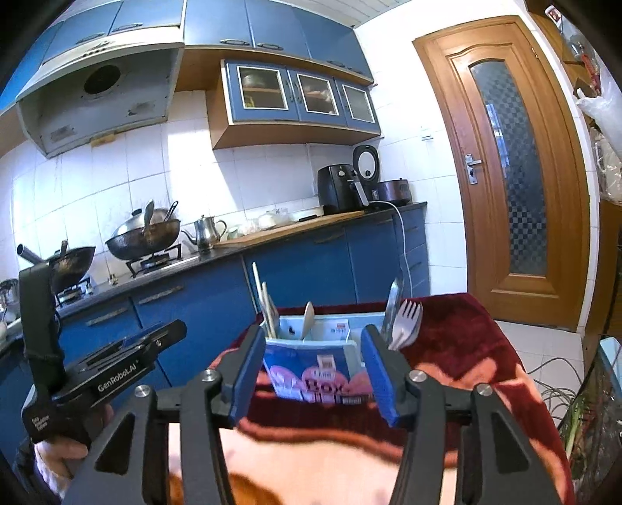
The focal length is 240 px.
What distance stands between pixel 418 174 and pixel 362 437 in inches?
61.35

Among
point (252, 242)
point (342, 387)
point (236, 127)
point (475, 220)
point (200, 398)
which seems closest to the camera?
point (200, 398)

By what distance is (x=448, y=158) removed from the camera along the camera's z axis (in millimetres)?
1171

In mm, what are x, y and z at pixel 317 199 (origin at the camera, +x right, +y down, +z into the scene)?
(37, -464, 1526)

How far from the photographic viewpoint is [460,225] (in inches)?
49.93

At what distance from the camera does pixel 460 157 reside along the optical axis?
1092 mm

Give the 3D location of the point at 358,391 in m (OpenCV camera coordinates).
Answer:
(0.062, 0.161, 0.281)

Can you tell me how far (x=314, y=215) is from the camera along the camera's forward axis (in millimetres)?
1197

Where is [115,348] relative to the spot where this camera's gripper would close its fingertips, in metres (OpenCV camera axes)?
(-0.191, 0.039, 0.033)

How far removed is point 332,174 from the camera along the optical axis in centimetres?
121.1

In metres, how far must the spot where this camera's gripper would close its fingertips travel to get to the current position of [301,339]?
0.207

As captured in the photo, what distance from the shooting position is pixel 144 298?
0.556m

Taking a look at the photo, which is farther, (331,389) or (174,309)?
(174,309)

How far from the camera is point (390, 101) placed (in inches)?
51.01

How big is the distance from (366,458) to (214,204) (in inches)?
48.29

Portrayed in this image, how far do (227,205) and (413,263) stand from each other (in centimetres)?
114.3

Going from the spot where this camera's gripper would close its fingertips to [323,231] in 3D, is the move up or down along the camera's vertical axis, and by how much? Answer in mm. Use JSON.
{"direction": "up", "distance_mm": 188}

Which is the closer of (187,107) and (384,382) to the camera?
(384,382)

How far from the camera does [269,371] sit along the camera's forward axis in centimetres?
31.8

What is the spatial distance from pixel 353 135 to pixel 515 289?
1431 millimetres

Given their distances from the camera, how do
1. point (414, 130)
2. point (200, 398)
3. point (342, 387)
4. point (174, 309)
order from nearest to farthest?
point (200, 398) → point (342, 387) → point (174, 309) → point (414, 130)

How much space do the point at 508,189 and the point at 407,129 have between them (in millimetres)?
764

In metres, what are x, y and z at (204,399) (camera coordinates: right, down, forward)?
(-0.035, 0.043, 0.064)

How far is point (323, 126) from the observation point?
1149mm

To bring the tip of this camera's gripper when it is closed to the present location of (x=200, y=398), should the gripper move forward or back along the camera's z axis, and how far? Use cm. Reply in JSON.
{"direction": "back", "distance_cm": 6.5}

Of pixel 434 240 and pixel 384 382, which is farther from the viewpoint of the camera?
pixel 434 240

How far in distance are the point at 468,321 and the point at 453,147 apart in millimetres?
1215
